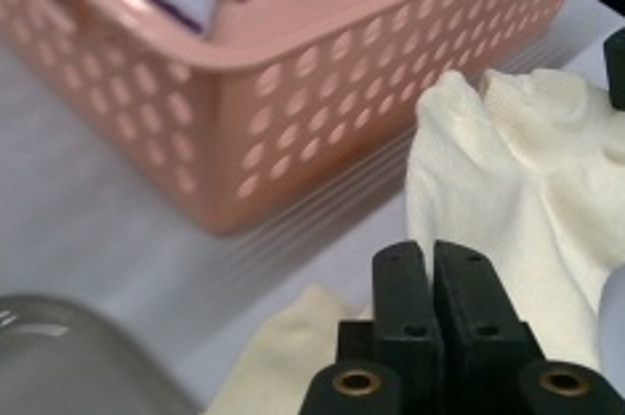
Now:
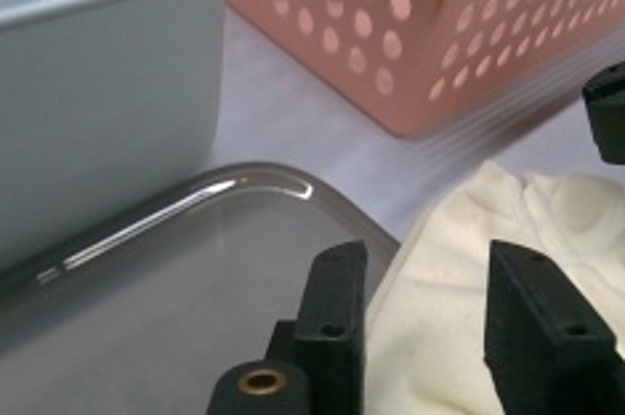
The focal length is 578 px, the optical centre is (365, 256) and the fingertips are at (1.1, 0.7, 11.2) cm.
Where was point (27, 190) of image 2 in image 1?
out of view
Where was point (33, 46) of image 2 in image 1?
out of view
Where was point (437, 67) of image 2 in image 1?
[238, 170]
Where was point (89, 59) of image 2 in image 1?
out of view
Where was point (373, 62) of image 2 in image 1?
[170, 158]
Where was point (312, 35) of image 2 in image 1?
[108, 116]
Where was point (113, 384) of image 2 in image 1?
out of view
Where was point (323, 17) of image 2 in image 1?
[112, 101]
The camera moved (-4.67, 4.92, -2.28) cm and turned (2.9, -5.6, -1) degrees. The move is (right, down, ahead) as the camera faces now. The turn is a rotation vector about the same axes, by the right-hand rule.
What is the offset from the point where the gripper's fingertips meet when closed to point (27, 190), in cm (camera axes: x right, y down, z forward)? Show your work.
Match in image 1: out of view, so can't triangulate
Estimated depth ≈ 14.4 cm
Right of the camera = (x − centre x) × depth / focal length = (27 − 365) × 14.4 / 578 = -8.4 cm
Down from the camera = (y − centre y) × depth / focal length = (190 − 256) × 14.4 / 578 = -1.6 cm
Offset = (right, down, depth) − fingertips = (-8.4, -1.6, 14.4) − (1.1, 0.7, 11.2) = (-9.5, -2.3, 3.2) cm
Between the fingers? no
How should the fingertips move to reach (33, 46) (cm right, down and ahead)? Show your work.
Match in image 1: out of view, so can't triangulate
Estimated depth ≈ 11.9 cm
Right of the camera = (x − centre x) × depth / focal length = (33 − 365) × 11.9 / 578 = -6.8 cm
Down from the camera = (y − centre y) × depth / focal length = (46 − 256) × 11.9 / 578 = -4.3 cm
Offset = (right, down, depth) − fingertips = (-6.8, -4.3, 11.9) − (1.1, 0.7, 11.2) = (-7.9, -5.0, 0.7) cm
Between the fingers? no
